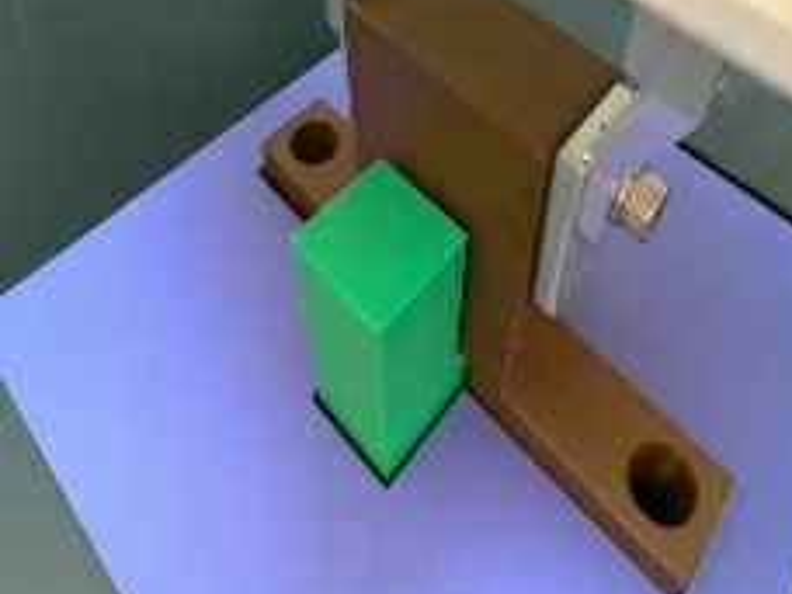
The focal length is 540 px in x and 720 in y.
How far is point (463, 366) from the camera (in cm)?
16.5
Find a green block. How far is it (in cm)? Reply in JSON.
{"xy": [383, 310], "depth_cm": 11.8}
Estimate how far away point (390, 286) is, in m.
0.12
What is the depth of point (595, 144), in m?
0.10
